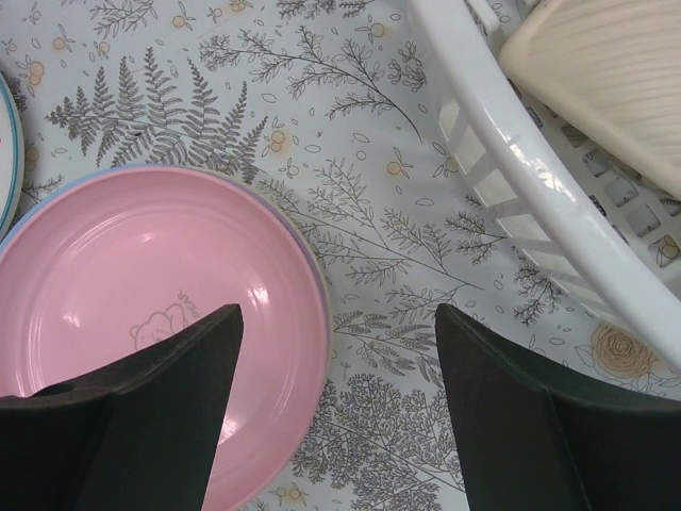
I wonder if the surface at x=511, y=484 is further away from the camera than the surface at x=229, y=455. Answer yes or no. no
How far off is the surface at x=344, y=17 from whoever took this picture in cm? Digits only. 26.9
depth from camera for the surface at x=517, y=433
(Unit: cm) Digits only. 8.2
